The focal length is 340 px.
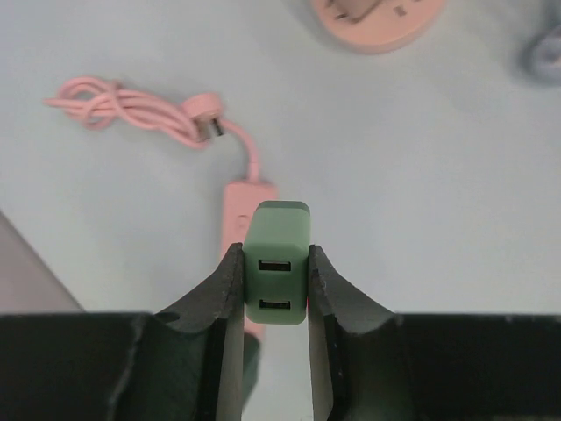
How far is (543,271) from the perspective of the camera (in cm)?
27.0

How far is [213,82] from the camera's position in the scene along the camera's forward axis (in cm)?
31.0

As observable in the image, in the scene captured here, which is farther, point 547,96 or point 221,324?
point 547,96

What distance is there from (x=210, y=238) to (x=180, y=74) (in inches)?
6.25

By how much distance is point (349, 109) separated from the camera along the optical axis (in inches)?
11.13

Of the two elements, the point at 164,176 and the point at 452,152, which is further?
the point at 164,176

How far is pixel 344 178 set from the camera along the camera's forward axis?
0.296 meters

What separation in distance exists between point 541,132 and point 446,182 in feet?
0.238

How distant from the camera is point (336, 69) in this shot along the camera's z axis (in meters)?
0.279

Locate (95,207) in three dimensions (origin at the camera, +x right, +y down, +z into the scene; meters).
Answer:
(-0.208, -0.006, 0.378)

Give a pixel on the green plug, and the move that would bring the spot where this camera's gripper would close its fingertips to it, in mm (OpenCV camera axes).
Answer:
[276, 254], offset (-1, -2, -23)

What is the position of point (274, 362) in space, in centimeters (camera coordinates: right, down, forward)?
(-0.9, 15.7, 35.9)

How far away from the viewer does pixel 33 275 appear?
43.2 centimetres

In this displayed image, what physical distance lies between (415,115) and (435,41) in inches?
2.14

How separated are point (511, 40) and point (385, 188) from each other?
0.136 meters

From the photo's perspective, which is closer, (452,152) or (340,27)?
(340,27)

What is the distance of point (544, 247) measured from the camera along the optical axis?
266 mm

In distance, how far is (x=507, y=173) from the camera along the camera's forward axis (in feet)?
0.857
